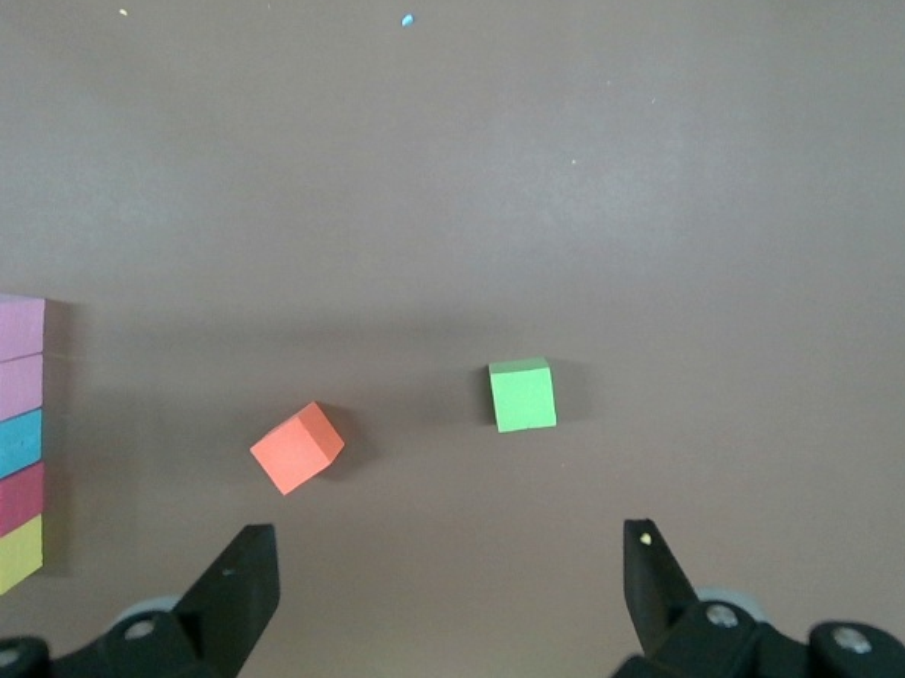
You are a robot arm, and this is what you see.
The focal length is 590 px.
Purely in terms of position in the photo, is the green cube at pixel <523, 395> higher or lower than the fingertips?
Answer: higher
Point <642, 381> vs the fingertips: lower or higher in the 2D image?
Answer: higher
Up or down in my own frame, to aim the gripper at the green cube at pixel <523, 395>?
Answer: down
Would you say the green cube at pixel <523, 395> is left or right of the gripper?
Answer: right
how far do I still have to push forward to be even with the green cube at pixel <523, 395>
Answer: 16 inches
